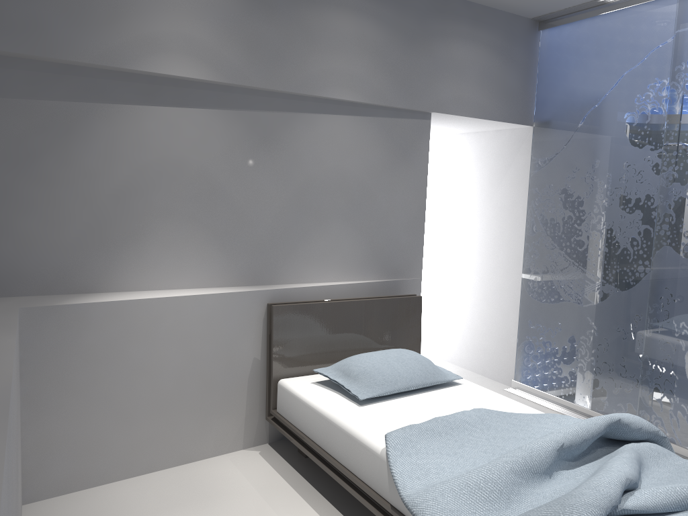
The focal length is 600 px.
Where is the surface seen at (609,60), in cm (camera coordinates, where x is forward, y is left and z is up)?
(384, -171, 127)

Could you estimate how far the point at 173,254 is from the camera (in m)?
3.16

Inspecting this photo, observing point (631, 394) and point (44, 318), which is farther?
point (631, 394)

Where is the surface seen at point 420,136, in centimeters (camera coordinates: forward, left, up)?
(390, -50, 80)

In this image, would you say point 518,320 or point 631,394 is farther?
point 518,320

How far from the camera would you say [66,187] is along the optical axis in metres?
2.87

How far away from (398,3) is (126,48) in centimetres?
168

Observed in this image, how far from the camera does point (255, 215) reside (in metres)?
3.38

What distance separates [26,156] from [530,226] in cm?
331

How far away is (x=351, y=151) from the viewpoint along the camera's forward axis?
3645mm

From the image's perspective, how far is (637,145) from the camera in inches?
145

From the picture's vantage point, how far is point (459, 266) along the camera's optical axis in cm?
513

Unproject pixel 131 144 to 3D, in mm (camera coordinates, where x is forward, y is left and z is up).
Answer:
(2993, 1068, 572)

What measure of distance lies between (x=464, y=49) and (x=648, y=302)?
1990 mm

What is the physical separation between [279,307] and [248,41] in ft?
4.71

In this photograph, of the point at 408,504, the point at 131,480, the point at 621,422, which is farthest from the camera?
the point at 131,480

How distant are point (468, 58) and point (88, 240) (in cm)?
266

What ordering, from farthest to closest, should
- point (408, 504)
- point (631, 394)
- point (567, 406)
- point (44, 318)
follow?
point (567, 406)
point (631, 394)
point (44, 318)
point (408, 504)

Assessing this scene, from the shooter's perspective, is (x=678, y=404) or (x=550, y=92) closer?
(x=678, y=404)

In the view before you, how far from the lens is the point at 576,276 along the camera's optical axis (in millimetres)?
4084

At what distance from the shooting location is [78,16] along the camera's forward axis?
272 centimetres

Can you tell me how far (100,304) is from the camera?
278 cm

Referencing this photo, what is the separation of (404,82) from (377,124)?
0.32m
